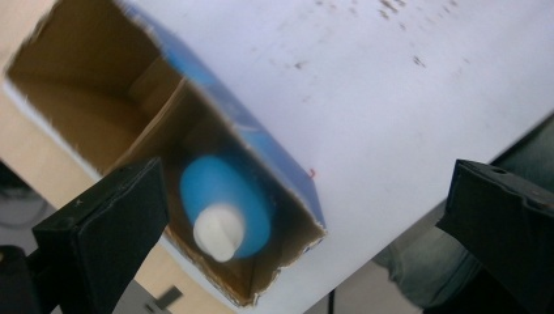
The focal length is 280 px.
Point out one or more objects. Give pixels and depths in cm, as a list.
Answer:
- bottle (225, 207): 18.6 cm

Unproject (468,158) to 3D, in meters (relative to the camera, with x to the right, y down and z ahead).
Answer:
(0.245, 0.002, 0.362)

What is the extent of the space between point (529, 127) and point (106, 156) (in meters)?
0.473

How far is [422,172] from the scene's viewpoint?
366 millimetres

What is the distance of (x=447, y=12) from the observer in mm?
333

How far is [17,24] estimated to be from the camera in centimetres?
35.0

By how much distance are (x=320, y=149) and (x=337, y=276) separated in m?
0.181

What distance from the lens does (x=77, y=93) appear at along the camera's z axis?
264mm

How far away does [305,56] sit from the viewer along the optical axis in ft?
1.134

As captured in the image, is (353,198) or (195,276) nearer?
(353,198)

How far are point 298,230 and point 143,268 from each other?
0.297 m

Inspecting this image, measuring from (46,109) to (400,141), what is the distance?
0.362 m

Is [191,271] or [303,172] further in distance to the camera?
[191,271]

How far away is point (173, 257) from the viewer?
41.0 cm

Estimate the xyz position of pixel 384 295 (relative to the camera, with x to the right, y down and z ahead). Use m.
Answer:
(0.427, 0.547, 1.122)

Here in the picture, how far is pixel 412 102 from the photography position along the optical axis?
0.351 m

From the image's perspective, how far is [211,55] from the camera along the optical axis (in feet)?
1.144
